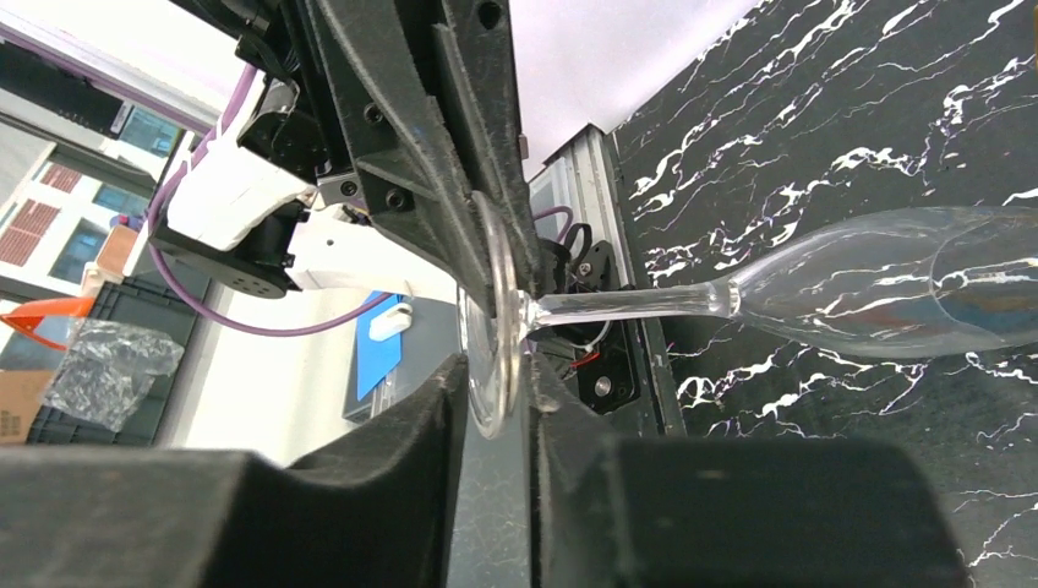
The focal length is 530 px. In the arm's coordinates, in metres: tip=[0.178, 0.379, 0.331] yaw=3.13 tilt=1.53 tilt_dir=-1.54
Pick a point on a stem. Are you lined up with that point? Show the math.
Stem: at (635, 305)
Going straight down, the gripper lands at: (895, 528)
Offset right in the picture: about 0.026 m (as if seen from straight overhead; perspective puts the point's pixel left of the landing spot)
Offset up in the picture: about 0.022 m
Picture right, in the arm's axes = (cos(yaw), sin(yaw)) = (cos(3.13), sin(3.13)) = (-1.000, 0.012)
Picture up, in the arm's axes = (-sin(yaw), cos(yaw)) = (-0.012, -1.000)
Move = offset right * picture right + offset up * picture up = 0.026 * (-1.000, 0.012) + 0.022 * (-0.012, -1.000) = (-0.026, -0.022) m
Goal = tip + move = (0.178, 0.379) + (-0.026, -0.022) = (0.152, 0.357) m
Length of the move = sqrt((-0.026)^2 + (-0.022)^2) = 0.034 m
Lined up (within 0.02 m)? 0.034 >= 0.02, so no
